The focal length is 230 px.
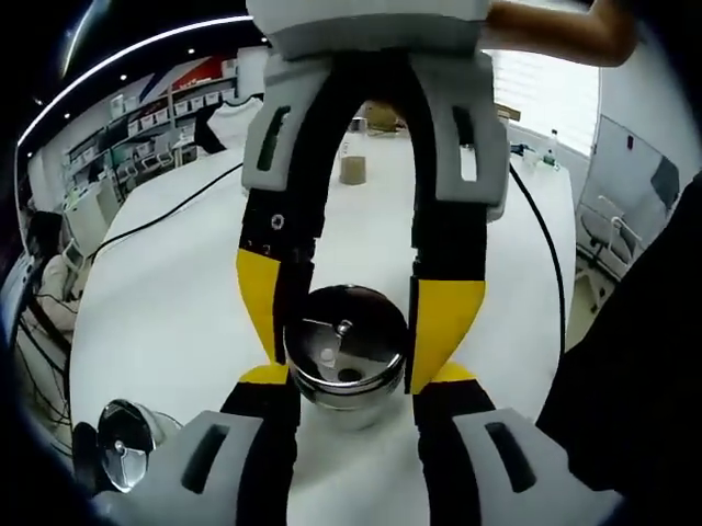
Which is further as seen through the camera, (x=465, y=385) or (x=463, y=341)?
(x=463, y=341)

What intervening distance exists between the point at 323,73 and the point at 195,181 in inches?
25.29

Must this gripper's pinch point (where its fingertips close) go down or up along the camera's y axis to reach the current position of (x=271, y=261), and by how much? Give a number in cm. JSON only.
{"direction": "up", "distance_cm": 5.0}

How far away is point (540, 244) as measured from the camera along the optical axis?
27.7cm

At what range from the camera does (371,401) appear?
7.8cm

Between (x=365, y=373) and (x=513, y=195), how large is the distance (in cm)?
54.2

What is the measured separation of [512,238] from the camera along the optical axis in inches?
11.32

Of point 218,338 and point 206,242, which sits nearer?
point 218,338

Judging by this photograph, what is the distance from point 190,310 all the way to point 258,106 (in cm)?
115.9

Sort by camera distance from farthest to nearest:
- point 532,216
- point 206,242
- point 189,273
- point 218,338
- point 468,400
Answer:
point 532,216, point 206,242, point 189,273, point 218,338, point 468,400

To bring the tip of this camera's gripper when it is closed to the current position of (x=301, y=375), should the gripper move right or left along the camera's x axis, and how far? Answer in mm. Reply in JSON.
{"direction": "left", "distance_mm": 18}

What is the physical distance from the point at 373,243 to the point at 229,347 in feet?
0.616

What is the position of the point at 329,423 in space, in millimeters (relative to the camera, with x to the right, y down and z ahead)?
(-18, 102, 117)

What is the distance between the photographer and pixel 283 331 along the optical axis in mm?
84

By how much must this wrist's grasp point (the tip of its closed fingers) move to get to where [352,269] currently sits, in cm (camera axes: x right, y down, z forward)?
(-0.4, -4.2, 10.8)

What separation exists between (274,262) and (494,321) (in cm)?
19.0

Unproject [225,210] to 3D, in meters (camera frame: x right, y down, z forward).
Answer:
(-0.228, -0.085, 0.341)

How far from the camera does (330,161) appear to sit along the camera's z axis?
95mm

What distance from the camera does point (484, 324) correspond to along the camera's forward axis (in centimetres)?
17.6

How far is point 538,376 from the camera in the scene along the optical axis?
5.08 inches

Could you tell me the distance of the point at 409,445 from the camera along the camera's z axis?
0.105 m

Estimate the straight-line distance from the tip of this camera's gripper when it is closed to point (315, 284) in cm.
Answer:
10.2

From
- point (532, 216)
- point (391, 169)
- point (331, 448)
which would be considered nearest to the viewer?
point (331, 448)

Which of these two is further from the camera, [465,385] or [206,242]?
[206,242]

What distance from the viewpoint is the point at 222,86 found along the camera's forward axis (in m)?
2.964

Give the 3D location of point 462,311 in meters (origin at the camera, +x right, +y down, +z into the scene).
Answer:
(0.033, 0.016, 0.067)

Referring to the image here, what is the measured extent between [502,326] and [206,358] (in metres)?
0.255
